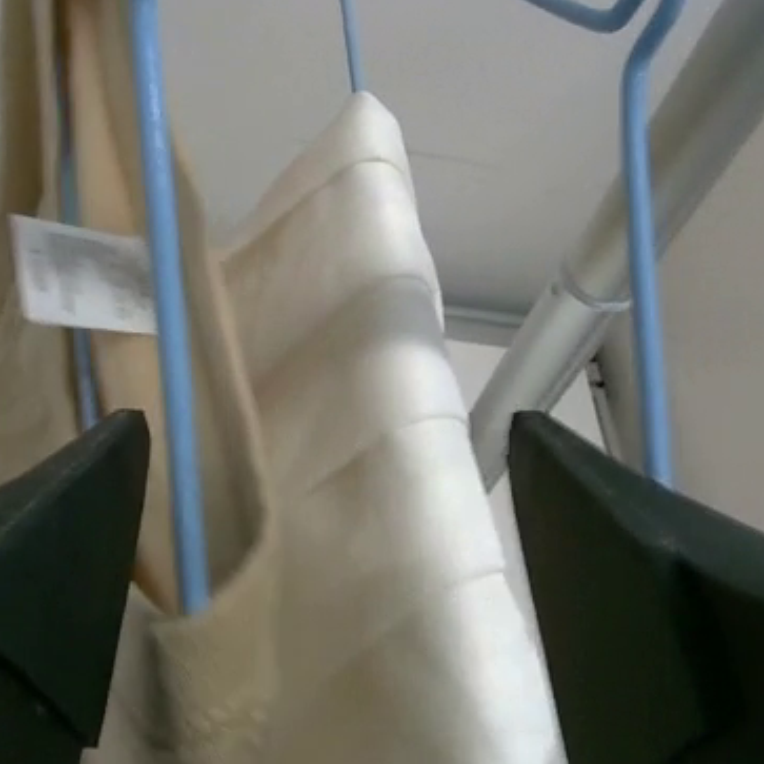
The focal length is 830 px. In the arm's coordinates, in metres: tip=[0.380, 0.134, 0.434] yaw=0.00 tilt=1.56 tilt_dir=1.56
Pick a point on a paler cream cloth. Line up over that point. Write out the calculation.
Paler cream cloth: at (369, 421)
Going straight down, the gripper lands: below the picture
Error right in the picture ~ 0.028 m
Error up in the picture ~ 0.045 m
Picture right, in the arm's axes = (cos(yaw), sin(yaw)) = (cos(0.00), sin(0.00)) = (1.000, 0.000)
Picture up, in the arm's axes = (-sin(yaw), cos(yaw)) = (0.000, 1.000)
Move = error right * picture right + error up * picture up = 0.028 * (1.000, 0.000) + 0.045 * (0.000, 1.000) = (0.028, 0.045) m
Goal = tip + move = (0.380, 0.134) + (0.028, 0.045) = (0.408, 0.179) m
Distance to move = sqrt(0.028**2 + 0.045**2) = 0.053 m
Lined up before the move (within 0.02 m)? 0.053 >= 0.02, so no
